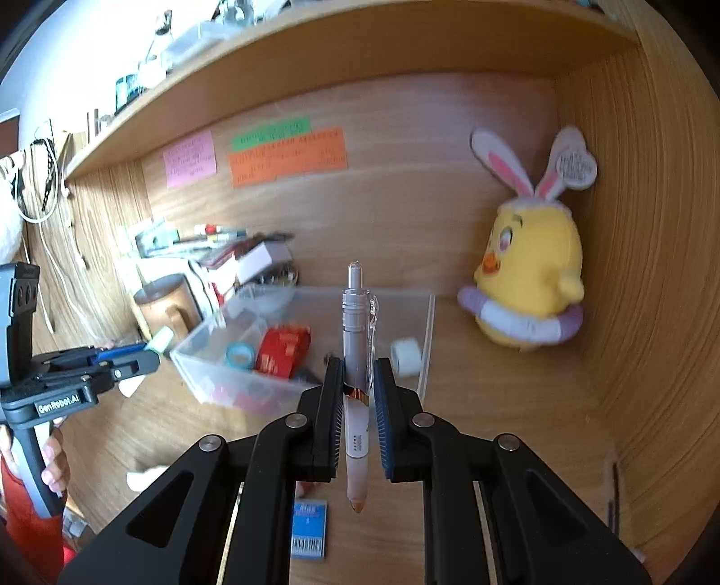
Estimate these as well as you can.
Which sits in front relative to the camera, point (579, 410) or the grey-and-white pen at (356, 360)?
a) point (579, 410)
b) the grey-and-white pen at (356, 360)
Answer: b
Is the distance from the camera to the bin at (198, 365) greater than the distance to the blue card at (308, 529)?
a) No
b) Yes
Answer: b
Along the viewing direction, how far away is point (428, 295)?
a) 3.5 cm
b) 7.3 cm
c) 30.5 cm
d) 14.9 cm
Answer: c
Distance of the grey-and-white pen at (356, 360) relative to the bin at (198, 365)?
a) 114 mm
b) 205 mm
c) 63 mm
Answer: b
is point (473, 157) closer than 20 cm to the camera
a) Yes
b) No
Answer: b
